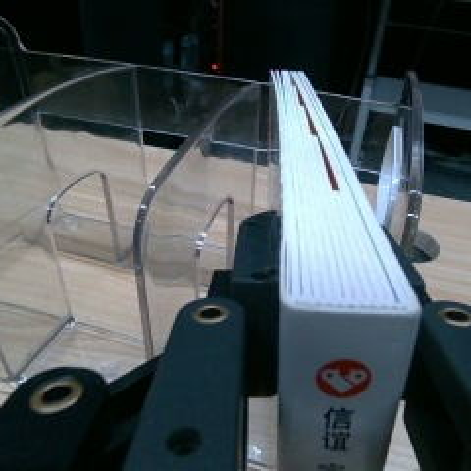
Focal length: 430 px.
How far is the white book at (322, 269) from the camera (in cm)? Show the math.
True span: about 2.1 cm
Edges: (279, 270), (401, 268)
Apparent span = sqrt((401 - 279)^2 + (270 - 268)^2) = 122 px
Distance from the camera = focal length * true span / apparent span = 430 * 2.1 / 122 = 7.4 cm
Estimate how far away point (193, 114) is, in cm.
25.9
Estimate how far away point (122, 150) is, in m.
0.272
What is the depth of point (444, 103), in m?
1.555
